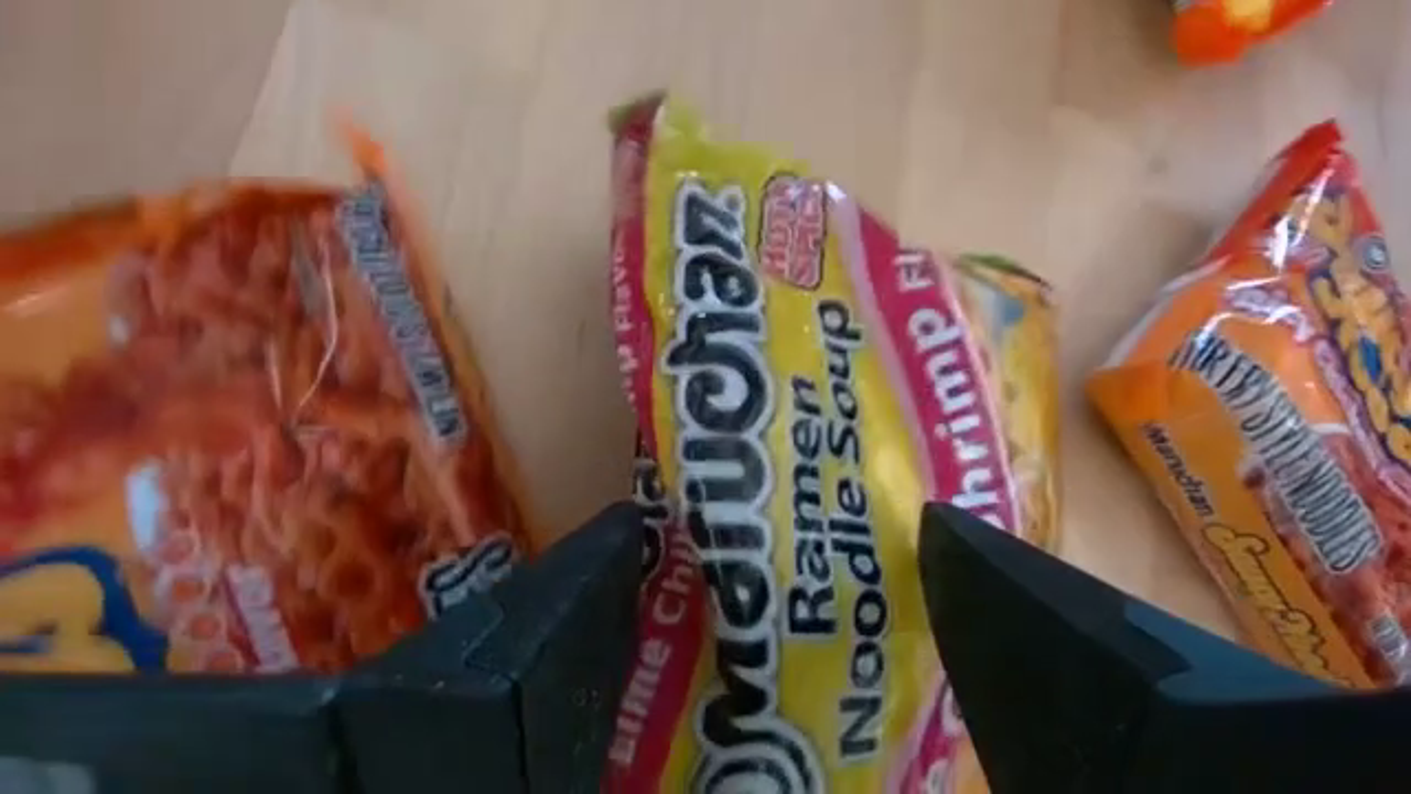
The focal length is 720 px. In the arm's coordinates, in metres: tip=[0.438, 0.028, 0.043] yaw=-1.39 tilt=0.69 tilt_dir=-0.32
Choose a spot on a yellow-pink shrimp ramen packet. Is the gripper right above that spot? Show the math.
Yellow-pink shrimp ramen packet: at (805, 420)
Going straight down, the gripper lands at: (777, 529)
Error right in the image ~ -0.001 m
Error up in the image ~ 0.015 m
Image right, in the arm's axes = (cos(yaw), sin(yaw)) = (cos(-1.39), sin(-1.39)) = (0.180, -0.984)
Image up, in the arm's axes = (-sin(yaw), cos(yaw)) = (0.984, 0.180)
Move = error right * image right + error up * image up = -0.001 * (0.180, -0.984) + 0.015 * (0.984, 0.180) = (0.015, 0.004) m
Goal = tip + move = (0.438, 0.028) + (0.015, 0.004) = (0.453, 0.032) m
Length of the move = sqrt(0.015**2 + 0.004**2) = 0.016 m
Lined up (within 0.02 m)? 0.016 < 0.02, so yes
